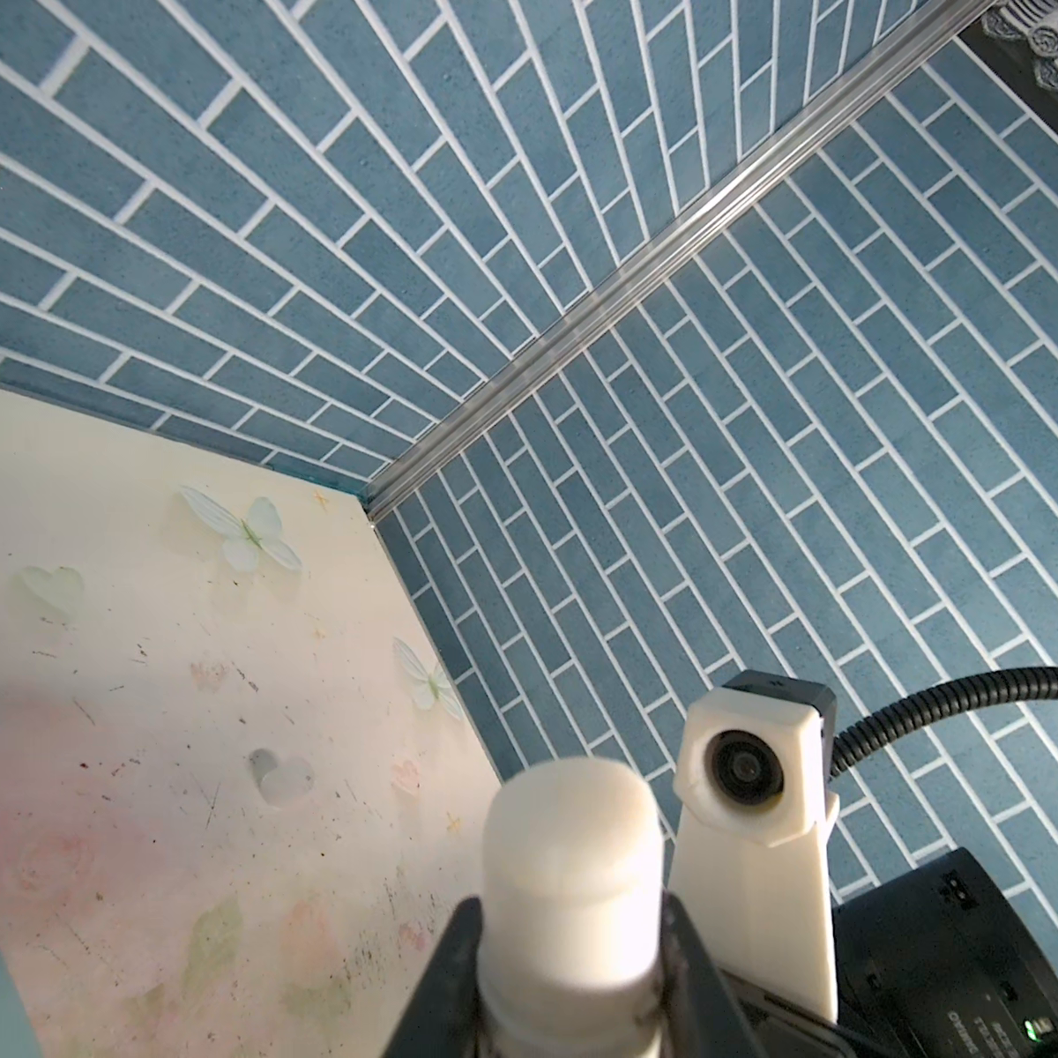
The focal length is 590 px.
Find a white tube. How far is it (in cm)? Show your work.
Location: (571, 843)
Edge pixels: (483, 907), (660, 908)
Apparent span = √((660 - 483)² + (908 - 907)²) = 177 px
Physical span ≈ 2.1 cm
Distance from the camera = focal length · physical span / apparent span = 590 · 2.1 / 177 = 7.0 cm
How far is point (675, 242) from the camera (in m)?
0.693
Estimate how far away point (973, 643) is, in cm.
59.4
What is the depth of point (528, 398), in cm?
76.5
